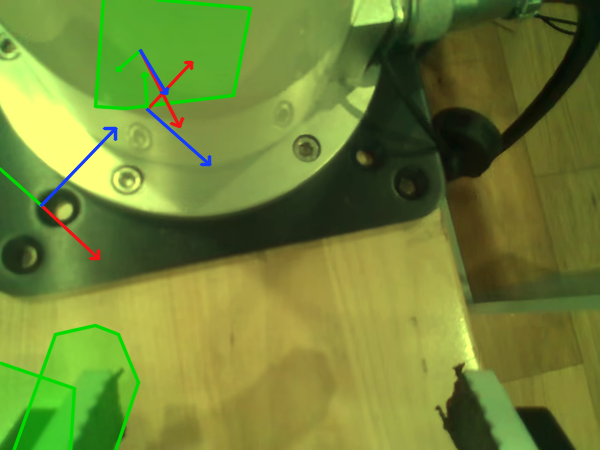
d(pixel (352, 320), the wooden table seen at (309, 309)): 1.4 cm
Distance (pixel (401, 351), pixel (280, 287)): 4.4 cm
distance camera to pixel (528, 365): 100.5 cm
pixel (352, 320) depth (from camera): 18.3 cm
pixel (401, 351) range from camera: 18.3 cm
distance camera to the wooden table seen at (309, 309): 18.2 cm
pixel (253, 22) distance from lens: 7.6 cm
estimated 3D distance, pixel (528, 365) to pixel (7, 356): 98.5 cm
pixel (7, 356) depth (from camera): 17.0 cm
